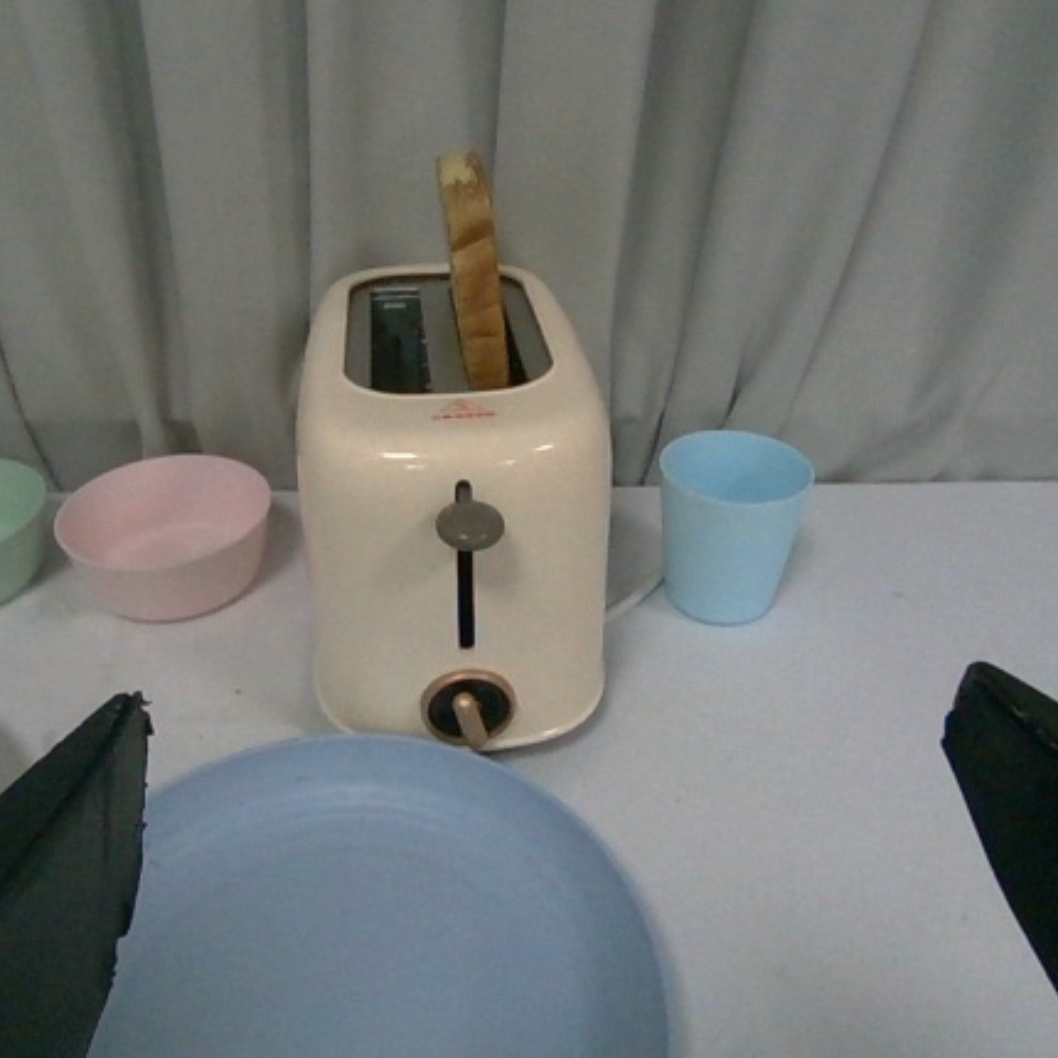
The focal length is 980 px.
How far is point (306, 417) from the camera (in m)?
0.394
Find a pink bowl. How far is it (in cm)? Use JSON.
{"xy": [163, 535], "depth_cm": 59.2}
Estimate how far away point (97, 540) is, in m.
0.562
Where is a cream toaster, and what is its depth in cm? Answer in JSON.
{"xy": [453, 498], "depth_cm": 36.4}
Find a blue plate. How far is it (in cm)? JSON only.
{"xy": [370, 896], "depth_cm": 37.0}
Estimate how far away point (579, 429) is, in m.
0.375
